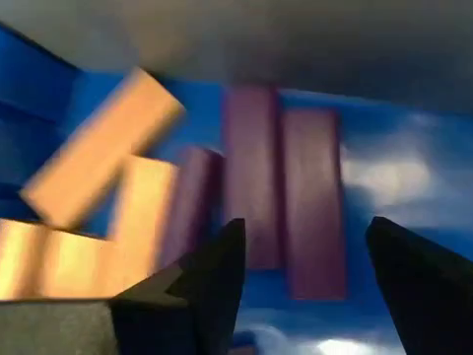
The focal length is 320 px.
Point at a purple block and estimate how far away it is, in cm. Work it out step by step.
Location: (314, 243)
Opposite edges: (310, 109), (317, 299)
Size in the image = √((317 - 310)² + (299 - 109)²) = 190 px
Real size ≈ 7.7 cm
Depth = focal length · real size / size in the image = 320 · 7.7 / 190 = 13.0 cm
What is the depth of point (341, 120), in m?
0.144
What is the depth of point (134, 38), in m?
0.113
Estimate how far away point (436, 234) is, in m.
0.135
